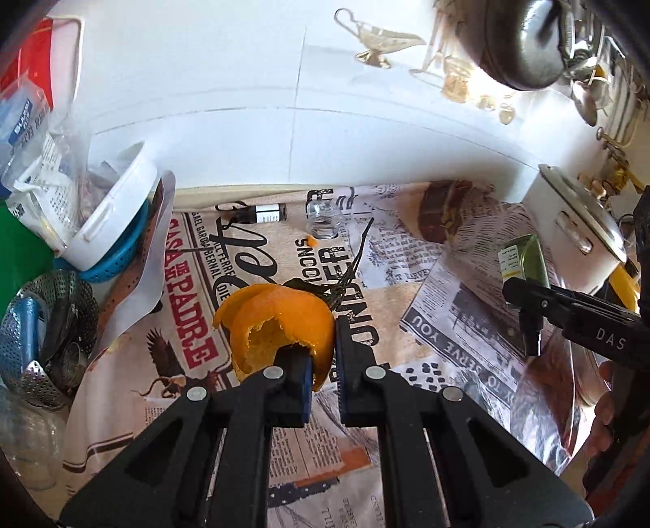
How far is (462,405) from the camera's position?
0.182ft

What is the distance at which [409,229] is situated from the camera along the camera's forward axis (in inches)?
16.20

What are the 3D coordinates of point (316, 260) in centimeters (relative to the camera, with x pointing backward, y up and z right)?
(-33.0, 0.2, -1.2)

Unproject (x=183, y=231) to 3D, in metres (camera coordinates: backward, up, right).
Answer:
(-0.322, 0.045, -0.207)

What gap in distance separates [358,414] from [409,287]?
0.931 ft

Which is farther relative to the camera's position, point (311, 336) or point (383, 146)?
point (383, 146)

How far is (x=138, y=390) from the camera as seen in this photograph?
17.8 cm

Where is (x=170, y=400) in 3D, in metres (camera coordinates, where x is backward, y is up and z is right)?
(-0.184, -0.136, -0.152)

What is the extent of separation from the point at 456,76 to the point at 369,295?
34.9 cm

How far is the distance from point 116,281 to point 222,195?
195 mm

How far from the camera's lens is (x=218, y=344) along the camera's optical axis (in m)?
0.235

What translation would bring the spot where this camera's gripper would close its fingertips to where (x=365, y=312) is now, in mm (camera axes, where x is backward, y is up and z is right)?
(-160, -25, 47)

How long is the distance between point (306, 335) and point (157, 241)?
227mm

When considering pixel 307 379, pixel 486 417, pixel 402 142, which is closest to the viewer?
pixel 486 417

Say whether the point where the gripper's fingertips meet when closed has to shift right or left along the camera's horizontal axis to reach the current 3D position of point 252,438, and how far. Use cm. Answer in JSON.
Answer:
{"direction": "left", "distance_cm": 1.8}

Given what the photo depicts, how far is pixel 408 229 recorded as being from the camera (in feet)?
1.346

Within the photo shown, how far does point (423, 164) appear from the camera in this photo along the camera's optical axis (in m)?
0.376

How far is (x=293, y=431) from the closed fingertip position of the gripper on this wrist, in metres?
0.139

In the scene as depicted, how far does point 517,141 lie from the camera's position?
35.2 cm

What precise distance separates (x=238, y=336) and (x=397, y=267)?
28.8 centimetres

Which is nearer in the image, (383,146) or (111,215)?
(111,215)

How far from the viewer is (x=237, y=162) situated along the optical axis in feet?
1.038

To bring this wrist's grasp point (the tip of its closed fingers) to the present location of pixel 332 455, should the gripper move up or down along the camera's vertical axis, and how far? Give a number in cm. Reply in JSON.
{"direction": "down", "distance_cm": 14.3}

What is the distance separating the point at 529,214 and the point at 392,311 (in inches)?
11.30

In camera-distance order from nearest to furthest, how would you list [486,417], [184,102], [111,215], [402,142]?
[486,417] < [111,215] < [184,102] < [402,142]

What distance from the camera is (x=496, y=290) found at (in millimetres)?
319
